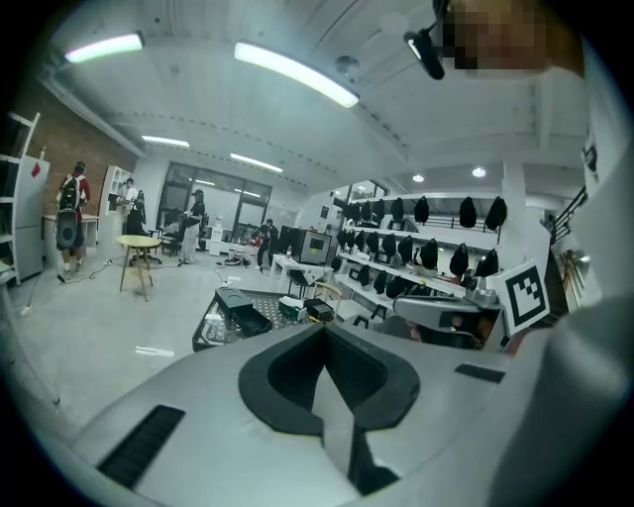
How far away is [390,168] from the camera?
7.796ft

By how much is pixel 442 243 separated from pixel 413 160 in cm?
157.8

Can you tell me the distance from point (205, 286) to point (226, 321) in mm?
1963

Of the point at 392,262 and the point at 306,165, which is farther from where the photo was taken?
the point at 306,165

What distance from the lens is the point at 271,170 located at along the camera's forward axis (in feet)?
13.359

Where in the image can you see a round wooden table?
(140, 245)

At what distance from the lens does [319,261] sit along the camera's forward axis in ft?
6.958

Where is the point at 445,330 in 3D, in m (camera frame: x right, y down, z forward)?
(0.163, 0.102, 0.145)

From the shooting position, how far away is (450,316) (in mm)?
143

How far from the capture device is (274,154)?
10.020 feet

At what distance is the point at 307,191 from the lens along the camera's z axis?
200.66 inches

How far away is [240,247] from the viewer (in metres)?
4.204

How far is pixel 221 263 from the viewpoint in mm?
3267

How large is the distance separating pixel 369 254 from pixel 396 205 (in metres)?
0.691

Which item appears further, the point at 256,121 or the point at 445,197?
the point at 256,121

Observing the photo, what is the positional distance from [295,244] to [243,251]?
281.9 cm

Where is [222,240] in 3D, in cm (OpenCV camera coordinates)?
(-306.6, -37.1, 422.4)

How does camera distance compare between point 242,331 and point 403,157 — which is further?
point 403,157
